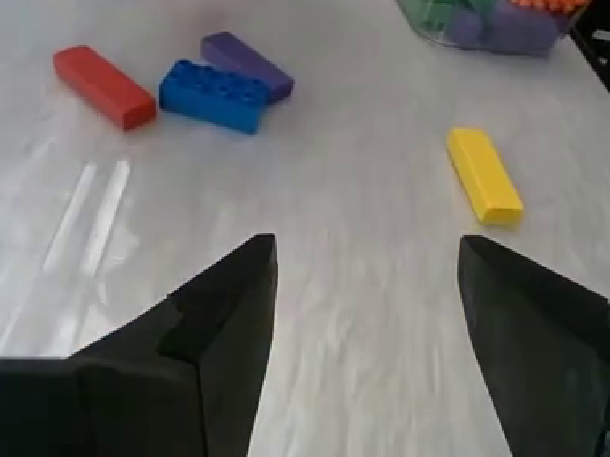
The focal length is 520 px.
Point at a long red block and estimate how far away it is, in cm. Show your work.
Location: (87, 71)
Edges: (90, 103), (117, 70)
Size in the image = sqrt((117 - 90)**2 + (103 - 70)**2) = 43 px
Real size ~ 2.8 cm
Distance from the camera = focal length * real size / size in the image = 520 * 2.8 / 43 = 33.9 cm
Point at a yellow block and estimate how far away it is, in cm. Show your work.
Location: (488, 185)
Edges: (464, 186), (503, 166)
Size in the image = sqrt((503 - 464)**2 + (186 - 166)**2) = 44 px
Real size ~ 2.9 cm
Distance from the camera = focal length * real size / size in the image = 520 * 2.9 / 44 = 34.3 cm
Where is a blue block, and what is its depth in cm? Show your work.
Location: (213, 95)
Edges: (163, 81), (262, 109)
Size in the image = sqrt((262 - 163)**2 + (109 - 81)**2) = 103 px
Real size ~ 6.5 cm
Distance from the camera = focal length * real size / size in the image = 520 * 6.5 / 103 = 32.8 cm
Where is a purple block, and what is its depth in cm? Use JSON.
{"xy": [227, 52], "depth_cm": 37.4}
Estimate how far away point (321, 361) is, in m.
0.235
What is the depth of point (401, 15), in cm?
51.1
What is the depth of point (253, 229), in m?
0.283
